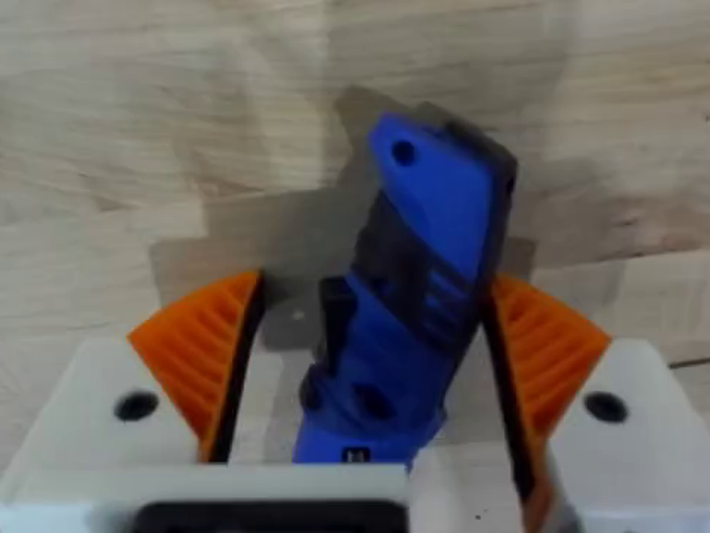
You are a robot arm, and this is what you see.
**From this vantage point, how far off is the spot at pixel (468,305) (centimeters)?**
18.3 cm.

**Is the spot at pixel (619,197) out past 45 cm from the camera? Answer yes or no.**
No.

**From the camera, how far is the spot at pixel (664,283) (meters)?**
0.220 m.

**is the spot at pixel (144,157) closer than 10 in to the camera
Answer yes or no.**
Yes.

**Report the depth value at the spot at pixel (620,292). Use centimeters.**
22.1 cm.

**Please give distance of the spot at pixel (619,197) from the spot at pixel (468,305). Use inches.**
2.9 in.

